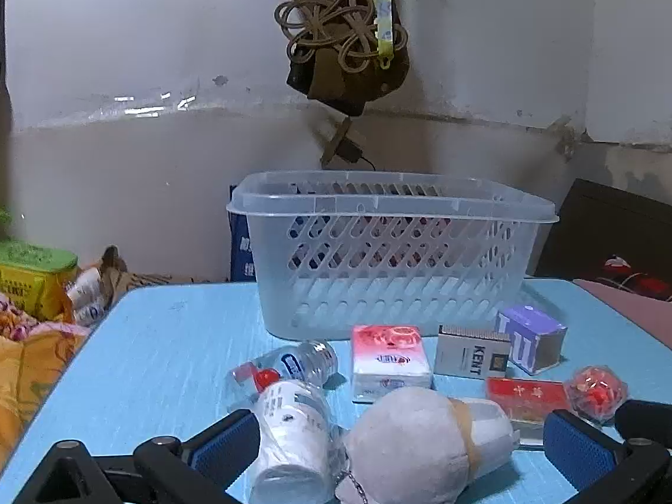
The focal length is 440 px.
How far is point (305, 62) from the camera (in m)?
0.851
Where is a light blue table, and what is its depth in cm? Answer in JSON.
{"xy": [165, 355], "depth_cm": 33.6}
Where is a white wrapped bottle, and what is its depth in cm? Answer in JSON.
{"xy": [289, 443], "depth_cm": 20.2}
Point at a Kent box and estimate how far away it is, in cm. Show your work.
Position in the image: (469, 358)
Edge pixels: (437, 349), (508, 358)
Apparent size = sqrt((508 - 437)^2 + (358 - 349)^2) = 72 px
Actual size: about 5.6 cm
Depth = focal length * actual size / apparent size = 440 * 5.6 / 72 = 34.2 cm
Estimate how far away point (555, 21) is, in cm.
119.4
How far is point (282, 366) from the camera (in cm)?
28.1
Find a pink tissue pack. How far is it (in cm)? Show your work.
Position in the image: (389, 360)
Edge pixels: (351, 364), (428, 363)
Apparent size = sqrt((428 - 351)^2 + (364 - 363)^2) = 77 px
Actual size: about 5.4 cm
Depth = focal length * actual size / apparent size = 440 * 5.4 / 77 = 30.9 cm
